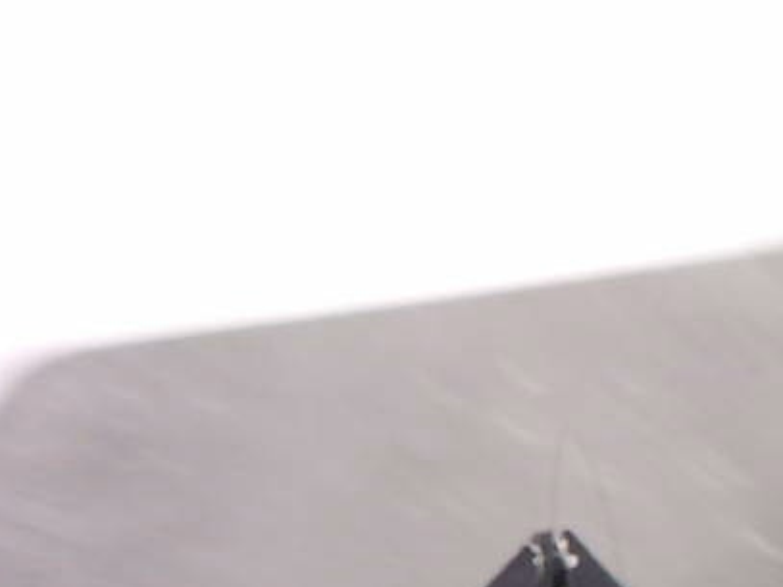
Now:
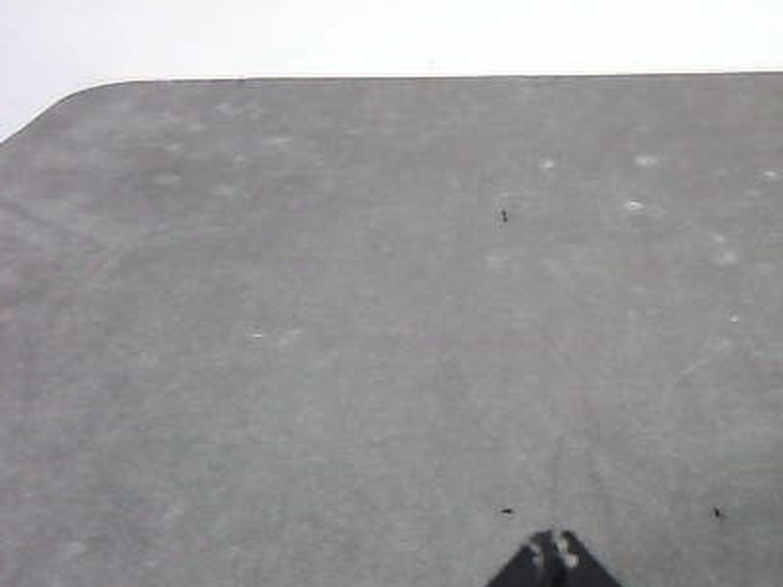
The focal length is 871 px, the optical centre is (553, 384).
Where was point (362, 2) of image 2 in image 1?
[277, 259]
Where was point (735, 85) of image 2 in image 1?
[606, 284]
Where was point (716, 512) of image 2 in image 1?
out of view
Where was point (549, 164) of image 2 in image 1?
[456, 394]
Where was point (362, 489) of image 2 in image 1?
out of view
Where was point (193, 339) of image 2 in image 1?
out of view
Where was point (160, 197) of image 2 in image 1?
[123, 480]
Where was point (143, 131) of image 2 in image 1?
[95, 406]
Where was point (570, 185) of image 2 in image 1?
[475, 416]
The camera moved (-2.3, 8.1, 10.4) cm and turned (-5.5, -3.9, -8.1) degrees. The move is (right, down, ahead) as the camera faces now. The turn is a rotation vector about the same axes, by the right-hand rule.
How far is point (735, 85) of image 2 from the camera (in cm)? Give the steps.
In image 1: (606, 284)
Lens distortion: small
Corrected for the turn = (606, 284) rotated by (5.5, 3.9, 8.1) degrees = (687, 210)
Disparity in y = 210 - 85 = 125 px
Pixels from centre = 210 - 384 = -174 px
Depth = (focal length × move down - pixels from centre × move ahead) / disparity = (871 × 8.1 - (-174) × 10.4) / 125 = (7055.1 - (-1809.6)) / 125 = 8864.7 / 125 = 70.9 cm
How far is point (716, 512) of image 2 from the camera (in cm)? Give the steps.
In image 1: out of view, so can't triangulate
Depth by eye ≈ 31.2 cm
